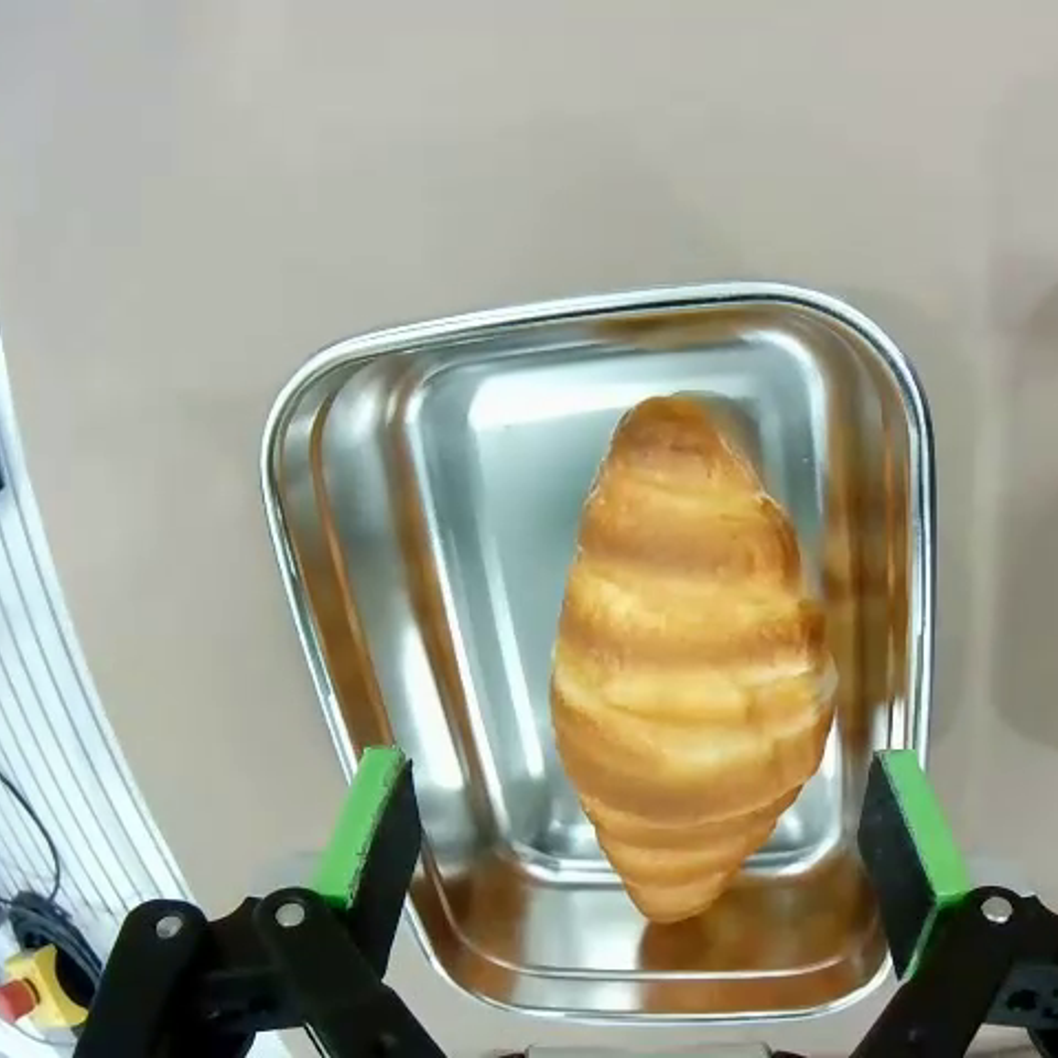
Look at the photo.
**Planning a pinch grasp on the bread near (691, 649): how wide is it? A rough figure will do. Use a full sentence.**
The bread near (691, 649) measures 6 cm across.

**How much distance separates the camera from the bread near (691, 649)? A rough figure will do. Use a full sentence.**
The bread near (691, 649) has a depth from the camera of 17 cm.

